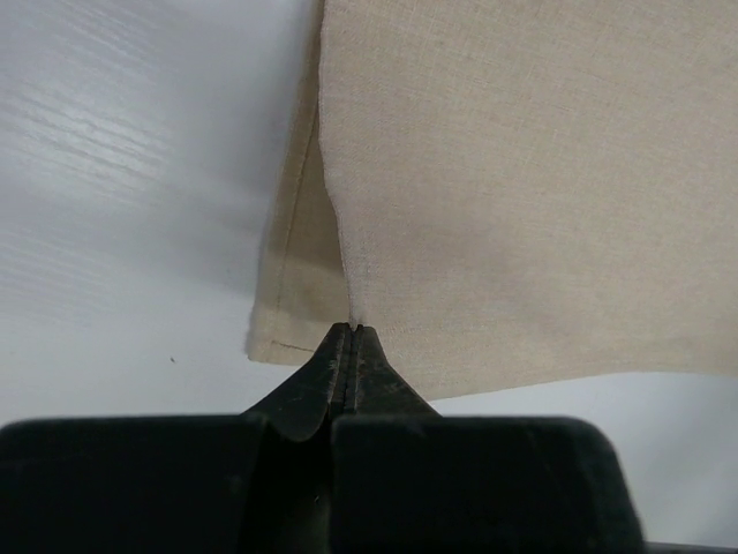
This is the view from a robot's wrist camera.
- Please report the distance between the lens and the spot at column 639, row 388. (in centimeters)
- 34 centimeters
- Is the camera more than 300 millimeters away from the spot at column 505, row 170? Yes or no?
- no
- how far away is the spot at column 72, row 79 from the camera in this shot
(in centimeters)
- 15 centimeters
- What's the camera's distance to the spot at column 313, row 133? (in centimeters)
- 18 centimeters
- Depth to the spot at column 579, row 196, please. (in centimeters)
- 23 centimeters
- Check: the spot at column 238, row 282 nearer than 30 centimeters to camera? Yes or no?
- yes
